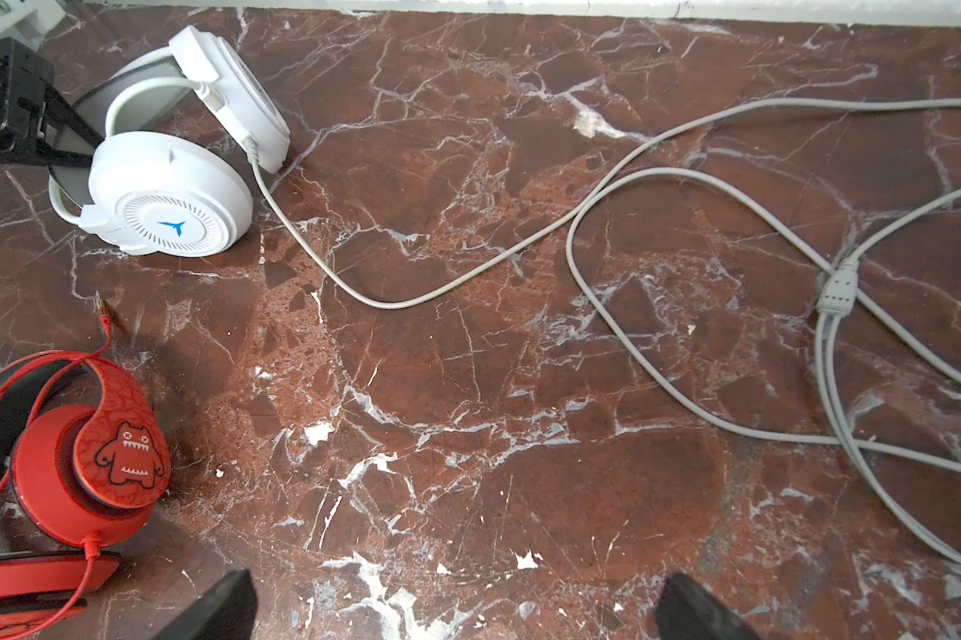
The lateral and vertical move bringing the gripper in line with the white headphones at (x=172, y=198) is 19.2 centimetres to the left and 5.1 centimetres up.
Horizontally, the red headphones at (x=87, y=456) is offset from the gripper to the left.
Depth-wise, along the approach, the white headphones at (x=172, y=198) lies in front of the fingers by 24.5 centimetres.
